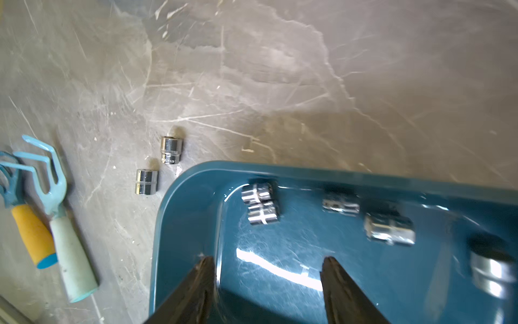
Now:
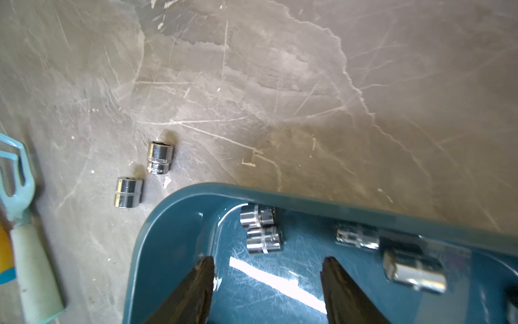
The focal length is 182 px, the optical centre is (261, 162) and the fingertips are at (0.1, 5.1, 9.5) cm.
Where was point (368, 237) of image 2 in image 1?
[350, 203]
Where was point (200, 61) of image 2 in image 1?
[201, 63]
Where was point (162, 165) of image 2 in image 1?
[174, 156]
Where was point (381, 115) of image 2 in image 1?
[359, 98]
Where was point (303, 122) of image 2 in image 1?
[293, 110]
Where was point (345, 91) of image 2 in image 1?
[328, 80]
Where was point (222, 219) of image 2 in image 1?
[227, 198]
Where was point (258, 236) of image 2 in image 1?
[258, 210]
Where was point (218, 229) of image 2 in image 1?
[224, 208]
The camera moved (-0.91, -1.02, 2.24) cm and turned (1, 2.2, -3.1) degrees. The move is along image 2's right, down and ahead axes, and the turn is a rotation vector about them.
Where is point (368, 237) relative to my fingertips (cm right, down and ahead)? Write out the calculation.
Same point in image 1: (350, 203)
Lens distortion: small
Corrected for the turn = (350, 203) rotated by (-1, -2.2, 3.1) degrees = (339, 210)
Disparity in x = 339 - 368 = -29 px
Pixels from centre = 339 - 261 = 78 px
Depth = (focal length × move right - pixels from centre × move ahead) / disparity = (182 × (-0.91) - 78 × 2.24) / (-29) = (-165.62 - 174.72) / (-29) = -340.34 / (-29) = 11.7 cm
Right of the camera ≈ 6.8 cm
Down from the camera ≈ 4.5 cm
From the fingertips = (right, down, depth) - fingertips = (6.8, 4.5, 11.7) - (0.1, 5.1, 9.5) = (6.7, -0.6, 2.2) cm
Between the fingers? no
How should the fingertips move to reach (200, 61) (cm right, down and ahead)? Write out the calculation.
Same point in image 1: (201, 63)
Lens distortion: small
Corrected for the turn = (201, 63) rotated by (-1, -2.2, 3.1) degrees = (199, 63)
Disparity in y = 63 - 61 = 2 px, too small to triangulate
Depth by eye ≈ 17.3 cm
Right of the camera ≈ -5.8 cm
Down from the camera ≈ -9.0 cm
From the fingertips = (right, down, depth) - fingertips = (-5.8, -9.0, 17.3) - (0.1, 5.1, 9.5) = (-5.9, -14.1, 7.8) cm
Between the fingers? no
